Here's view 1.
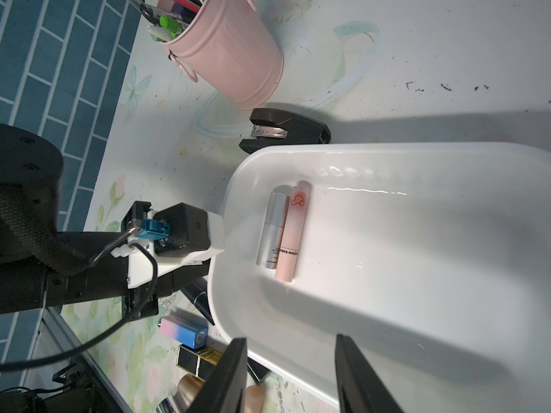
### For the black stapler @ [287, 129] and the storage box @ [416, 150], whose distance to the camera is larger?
black stapler

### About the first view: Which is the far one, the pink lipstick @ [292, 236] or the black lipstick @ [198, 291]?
black lipstick

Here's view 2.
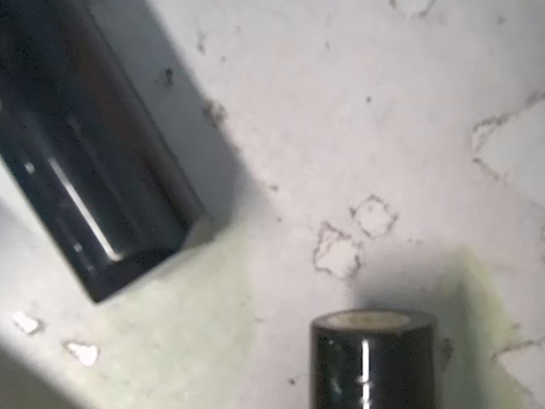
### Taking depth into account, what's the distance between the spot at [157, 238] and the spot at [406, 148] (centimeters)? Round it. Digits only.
4

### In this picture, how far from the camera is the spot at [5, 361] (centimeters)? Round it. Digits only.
10

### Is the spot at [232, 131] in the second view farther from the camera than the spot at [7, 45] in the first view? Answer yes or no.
no

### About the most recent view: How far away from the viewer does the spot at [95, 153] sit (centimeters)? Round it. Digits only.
8

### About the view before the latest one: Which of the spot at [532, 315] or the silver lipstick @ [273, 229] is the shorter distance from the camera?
spot at [532, 315]

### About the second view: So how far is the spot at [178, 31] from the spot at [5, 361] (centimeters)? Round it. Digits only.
6

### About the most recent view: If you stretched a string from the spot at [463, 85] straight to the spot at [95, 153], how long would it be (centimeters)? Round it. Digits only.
6

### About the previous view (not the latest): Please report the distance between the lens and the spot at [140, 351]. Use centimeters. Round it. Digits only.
36

